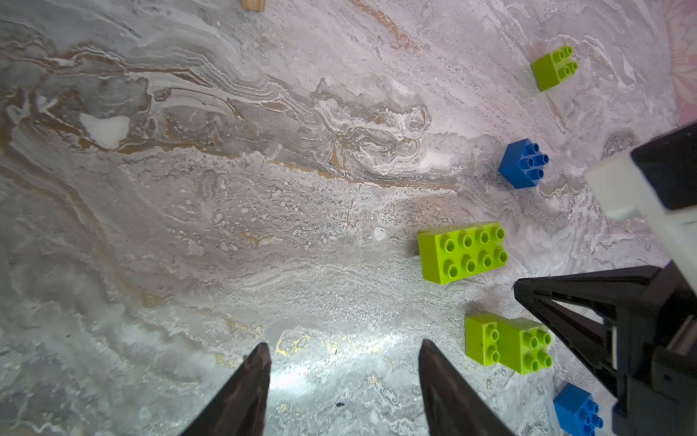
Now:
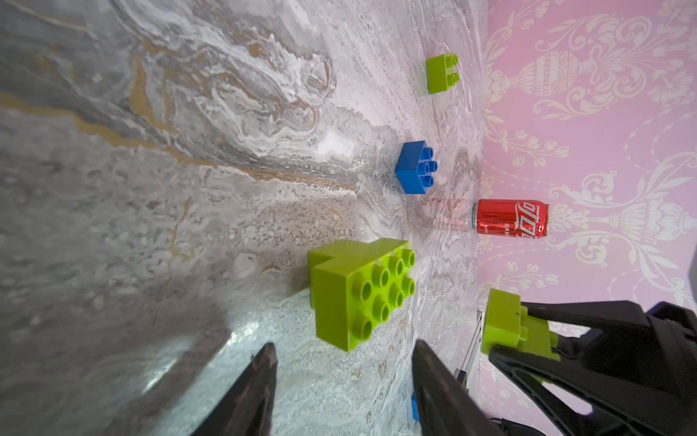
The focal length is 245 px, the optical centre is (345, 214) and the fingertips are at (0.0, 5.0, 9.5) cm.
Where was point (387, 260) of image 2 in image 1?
[473, 232]
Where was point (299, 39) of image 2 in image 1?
[402, 103]
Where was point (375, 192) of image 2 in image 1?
[476, 189]
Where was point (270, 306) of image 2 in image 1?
[395, 260]
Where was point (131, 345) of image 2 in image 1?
[335, 261]
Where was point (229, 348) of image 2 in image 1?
[373, 277]
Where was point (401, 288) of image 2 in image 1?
[491, 255]
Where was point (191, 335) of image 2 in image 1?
[356, 264]
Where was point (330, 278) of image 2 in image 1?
[426, 239]
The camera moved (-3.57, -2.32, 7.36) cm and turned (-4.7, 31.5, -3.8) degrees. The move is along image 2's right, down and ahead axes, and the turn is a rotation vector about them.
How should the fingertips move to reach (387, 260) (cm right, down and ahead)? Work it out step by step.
In image 1: (473, 232)
Lens distortion: small
Without the rotation = (473, 232) rotated by (4.7, -31.5, 3.8) degrees = (327, 214)
Shift in x = 327 - 387 = -60 px
Pixels from centre = 327 - 345 = -18 px
Depth = (focal length * move right - pixels from centre * move ahead) / shift = (245 * (-3.57) - (-18) * 7.36) / (-60) = (-874.65 - (-132.48)) / (-60) = -742.17 / (-60) = 12.4 cm
Right of the camera = (x - centre x) * depth / focal length = (387 - 345) * 12.4 / 245 = 2.1 cm
Down from the camera = (y - centre y) * depth / focal length = (260 - 214) * 12.4 / 245 = 2.3 cm
From the fingertips = (right, down, depth) - fingertips = (2.1, 2.3, 12.4) - (0.0, 5.0, 9.5) = (2.1, -2.7, 2.9) cm
Would closing now pinch that exact spot? no
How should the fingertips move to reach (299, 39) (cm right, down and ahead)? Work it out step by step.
In image 1: (402, 103)
Lens distortion: small
Without the rotation = (402, 103) rotated by (4.7, -31.5, 3.8) degrees = (272, 75)
Shift in y = 75 - 39 = 36 px
Pixels from centre = 75 - 214 = -139 px
Depth = (focal length * move down - pixels from centre * move ahead) / shift = (245 * (-2.32) - (-139) * 7.36) / 36 = (-568.4 - (-1023.04)) / 36 = 454.64 / 36 = 12.6 cm
Right of the camera ≈ -2.4 cm
Down from the camera ≈ -8.4 cm
From the fingertips = (right, down, depth) - fingertips = (-2.4, -8.4, 12.6) - (0.0, 5.0, 9.5) = (-2.4, -13.4, 3.1) cm
Would closing now pinch that exact spot? no
